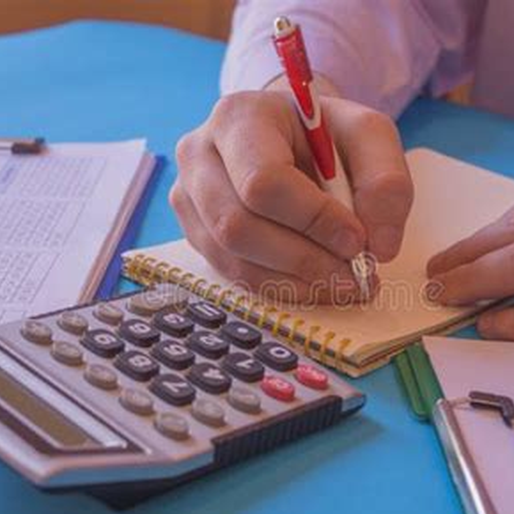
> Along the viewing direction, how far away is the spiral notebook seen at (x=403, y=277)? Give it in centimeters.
around 64.6 centimeters
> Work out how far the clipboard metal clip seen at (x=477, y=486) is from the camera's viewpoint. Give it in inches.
around 20.2 inches
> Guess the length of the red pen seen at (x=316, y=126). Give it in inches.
around 5.1 inches
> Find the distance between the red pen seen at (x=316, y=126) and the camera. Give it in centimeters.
around 63.2 centimeters
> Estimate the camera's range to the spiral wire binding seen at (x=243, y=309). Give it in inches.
around 24.0 inches
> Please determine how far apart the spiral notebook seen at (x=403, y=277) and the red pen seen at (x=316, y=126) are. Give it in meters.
around 0.079 meters
